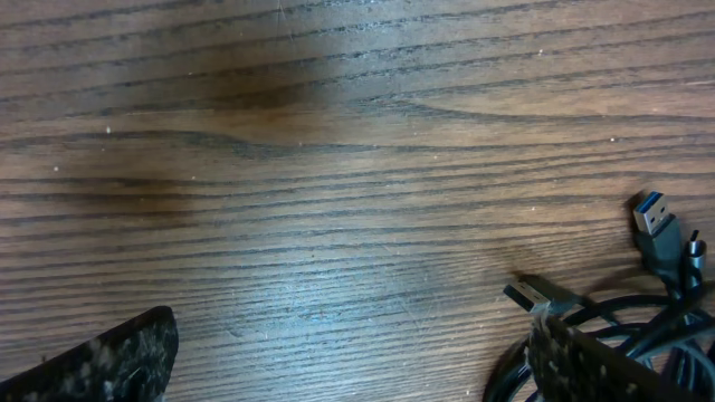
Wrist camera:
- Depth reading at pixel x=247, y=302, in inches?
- ~5 inches
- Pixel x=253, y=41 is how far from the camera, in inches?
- ~4 inches
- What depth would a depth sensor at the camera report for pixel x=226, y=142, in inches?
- ~4 inches
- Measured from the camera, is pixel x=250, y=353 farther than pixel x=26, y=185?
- Yes
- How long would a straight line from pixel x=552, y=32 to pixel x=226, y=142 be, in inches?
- ~4 inches
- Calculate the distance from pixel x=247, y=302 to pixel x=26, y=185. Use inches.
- ~3 inches
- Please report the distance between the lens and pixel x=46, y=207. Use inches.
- ~4 inches
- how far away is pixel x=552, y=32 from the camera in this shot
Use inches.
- ~5 inches
